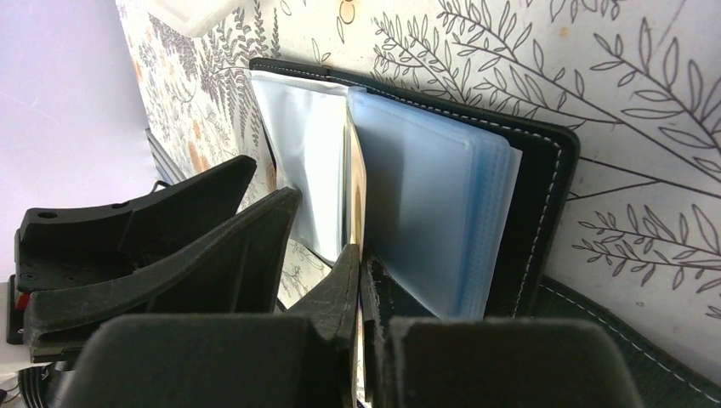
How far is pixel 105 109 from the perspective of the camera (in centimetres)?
58.2

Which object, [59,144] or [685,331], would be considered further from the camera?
[59,144]

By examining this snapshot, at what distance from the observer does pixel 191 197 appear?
0.729 feet

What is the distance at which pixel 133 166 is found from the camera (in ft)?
2.141

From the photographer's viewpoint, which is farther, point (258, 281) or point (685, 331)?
point (258, 281)

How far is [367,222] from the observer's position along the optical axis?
0.474 ft

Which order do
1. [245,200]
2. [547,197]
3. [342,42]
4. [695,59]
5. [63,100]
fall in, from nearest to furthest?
[695,59]
[547,197]
[342,42]
[245,200]
[63,100]

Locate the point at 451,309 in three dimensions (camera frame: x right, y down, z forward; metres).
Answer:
(0.028, 0.033, 0.120)

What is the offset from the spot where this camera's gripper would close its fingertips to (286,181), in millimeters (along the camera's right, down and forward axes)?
(-40, -33, 46)

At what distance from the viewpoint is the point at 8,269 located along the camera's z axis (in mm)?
601

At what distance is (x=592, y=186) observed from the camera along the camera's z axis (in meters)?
0.084

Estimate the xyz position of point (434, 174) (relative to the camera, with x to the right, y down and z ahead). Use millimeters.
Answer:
(20, -10, 106)

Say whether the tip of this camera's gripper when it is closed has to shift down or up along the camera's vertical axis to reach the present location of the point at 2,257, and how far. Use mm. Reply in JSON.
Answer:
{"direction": "down", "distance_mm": 62}

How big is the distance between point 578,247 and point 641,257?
0.013 m

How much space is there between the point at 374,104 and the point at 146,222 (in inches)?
6.42

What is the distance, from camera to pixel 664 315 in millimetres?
81

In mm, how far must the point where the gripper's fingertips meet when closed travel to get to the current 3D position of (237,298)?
77

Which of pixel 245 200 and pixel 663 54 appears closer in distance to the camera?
pixel 663 54

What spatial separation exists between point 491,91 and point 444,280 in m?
0.058

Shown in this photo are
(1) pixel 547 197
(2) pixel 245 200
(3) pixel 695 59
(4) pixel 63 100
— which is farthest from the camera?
(4) pixel 63 100

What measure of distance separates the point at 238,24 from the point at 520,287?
0.201 meters

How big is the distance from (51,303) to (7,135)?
0.570m

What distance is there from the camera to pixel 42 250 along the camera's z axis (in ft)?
0.608

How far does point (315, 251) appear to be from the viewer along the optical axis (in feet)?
0.668

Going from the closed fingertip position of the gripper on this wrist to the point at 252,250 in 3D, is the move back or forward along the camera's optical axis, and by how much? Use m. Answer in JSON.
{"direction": "forward", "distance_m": 0.033}

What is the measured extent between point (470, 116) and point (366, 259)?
0.056 m

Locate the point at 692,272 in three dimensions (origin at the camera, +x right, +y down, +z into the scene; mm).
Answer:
(67, 13, 74)
